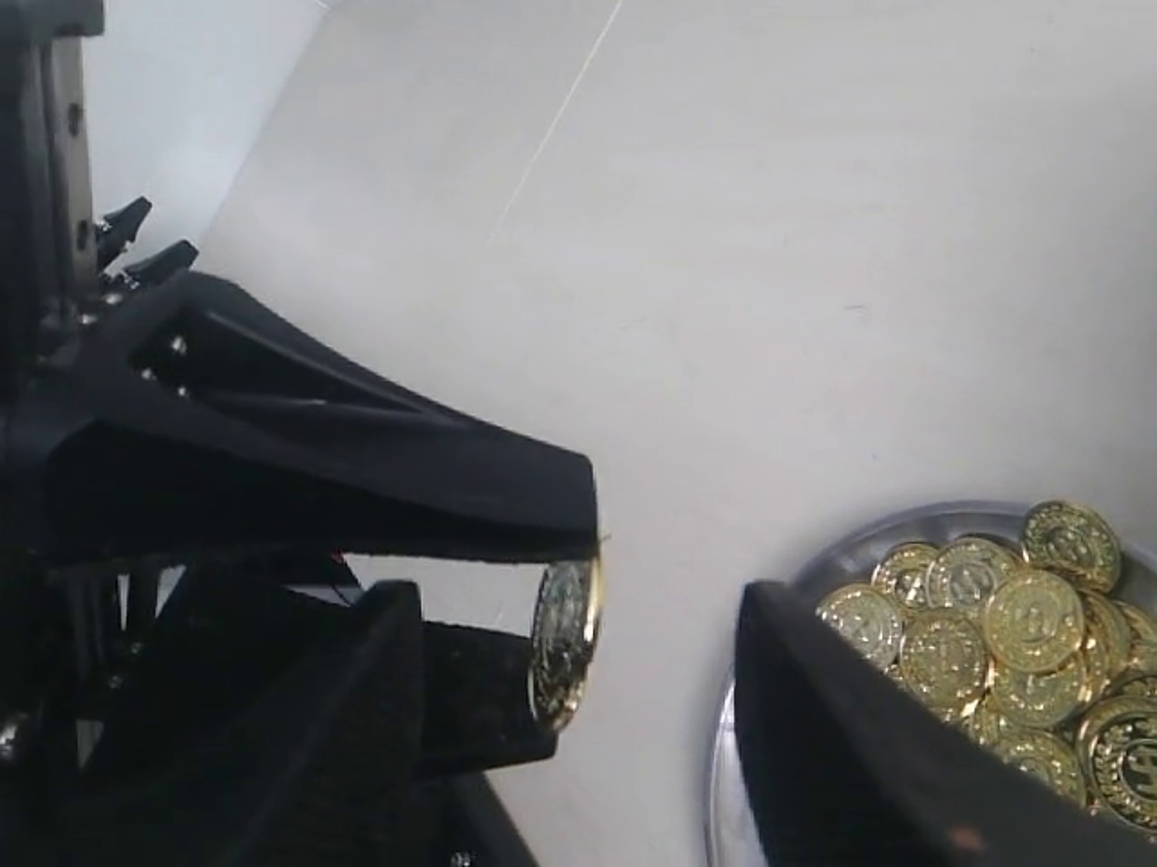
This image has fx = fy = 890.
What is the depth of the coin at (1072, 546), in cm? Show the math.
True size ≈ 2.3 cm
Edges: (1062, 570), (1088, 510)
Size in the image = √((1088 - 1062)² + (570 - 510)²) = 65 px
Depth = focal length · true size / size in the image = 890 · 2.3 / 65 = 31.5 cm
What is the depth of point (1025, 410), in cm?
35.7
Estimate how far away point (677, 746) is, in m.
0.418
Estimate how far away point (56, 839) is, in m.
0.062
